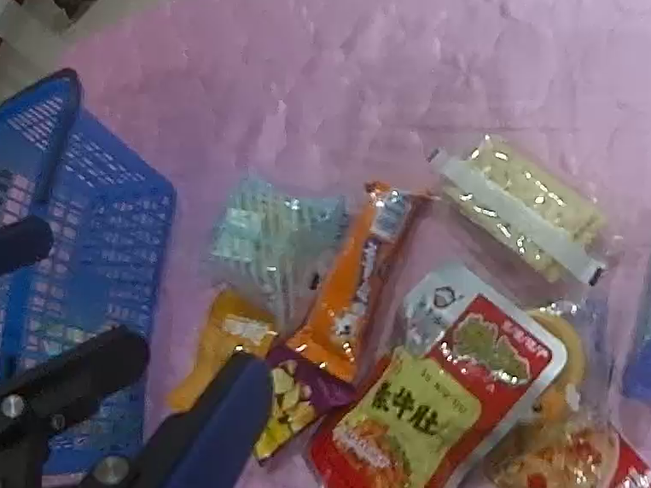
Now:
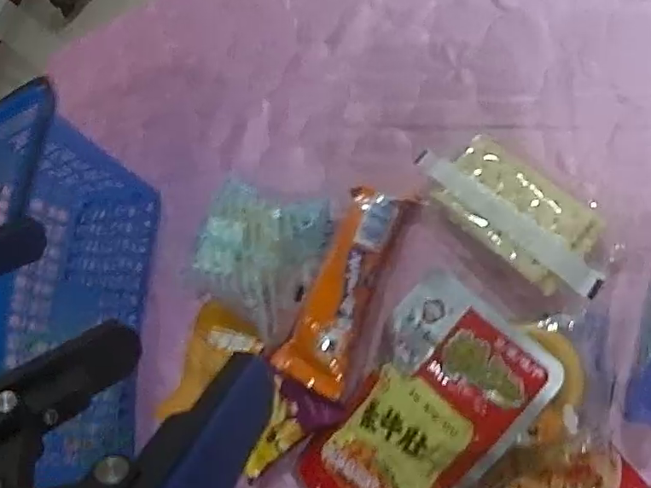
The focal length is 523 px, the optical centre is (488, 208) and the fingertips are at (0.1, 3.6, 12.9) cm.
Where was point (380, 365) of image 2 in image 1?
[392, 349]
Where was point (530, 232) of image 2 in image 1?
[536, 225]
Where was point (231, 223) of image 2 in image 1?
[250, 214]
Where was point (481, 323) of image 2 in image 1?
[490, 307]
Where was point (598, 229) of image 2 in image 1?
[598, 225]
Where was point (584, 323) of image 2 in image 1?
[585, 309]
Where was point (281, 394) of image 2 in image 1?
[295, 378]
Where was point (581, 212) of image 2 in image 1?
[583, 208]
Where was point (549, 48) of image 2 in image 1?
[554, 56]
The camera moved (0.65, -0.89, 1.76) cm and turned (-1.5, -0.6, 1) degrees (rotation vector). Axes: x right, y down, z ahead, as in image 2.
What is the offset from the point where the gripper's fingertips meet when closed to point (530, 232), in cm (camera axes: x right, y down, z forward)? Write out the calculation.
In image 1: (536, 225)
Lens distortion: small
Corrected for the turn = (536, 225) rotated by (1.5, 0.6, -1) degrees = (542, 210)
Parallax in y = 210 − 232 = -22 px
Pixels from centre = 210 − 208 = 2 px
Depth = (focal length × move down − pixels from centre × move ahead) / parallax = (523 × (-0.89) − 2 × 1.76) / (-22) = (-465.47 − 3.52) / (-22) = -468.99 / (-22) = 21.3 cm
Right of the camera = (x − centre x) × depth / focal length = (530 − 488) × 21.3 / 523 = 1.7 cm
Down from the camera = (y − centre y) × depth / focal length = (232 − 208) × 21.3 / 523 = 1.0 cm
Offset = (right, down, depth) − fingertips = (1.7, 1.0, 21.3) − (0.1, 3.6, 12.9) = (1.6, -2.6, 8.4) cm
If I closed now, would that point be between the fingertips? no
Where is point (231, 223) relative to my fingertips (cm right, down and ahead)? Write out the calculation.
In image 1: (250, 214)
Lens distortion: too large to triangulate
Estimated depth ≈ 24.7 cm
Right of the camera ≈ -13.3 cm
Down from the camera ≈ 0.8 cm
Offset = (right, down, depth) − fingertips = (-13.3, 0.8, 24.7) − (0.1, 3.6, 12.9) = (-13.4, -2.8, 11.8) cm
If I closed now, would that point be between the fingertips? no
